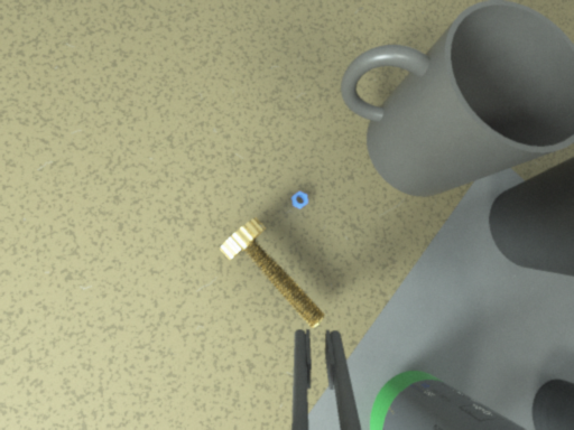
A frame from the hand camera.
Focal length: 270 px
For this image, is the mug at x=497, y=83 less than 8 cm away from the camera? (yes/no) no
Please give distance of the mug at x=497, y=83 from pixel x=120, y=169. Report lengths in cm. A rough figure will do. Reply in plain English. The distance is about 25 cm.
How much distance separates the camera from the nut at x=299, y=195, in cm? A rough figure will do. Reply in plain English. It's roughly 19 cm from the lens.
